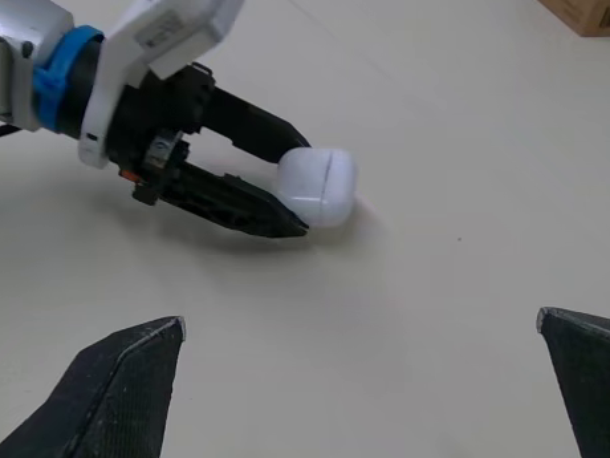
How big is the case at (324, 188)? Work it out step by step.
Actual size ≈ 4.4 cm
Edge pixels: (272, 186), (354, 190)
Size in the image = √((354 − 272)² + (190 − 186)²) = 82 px
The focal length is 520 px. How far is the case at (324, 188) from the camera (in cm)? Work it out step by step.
Distance from the camera = focal length × actual size / size in the image = 520 × 4.4 / 82 = 27.9 cm
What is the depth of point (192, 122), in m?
0.25
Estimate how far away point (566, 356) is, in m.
0.09
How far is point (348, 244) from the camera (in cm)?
27.8
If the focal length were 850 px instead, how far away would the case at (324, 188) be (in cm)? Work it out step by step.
Distance from the camera = focal length × actual size / size in the image = 850 × 4.4 / 82 = 45.6 cm
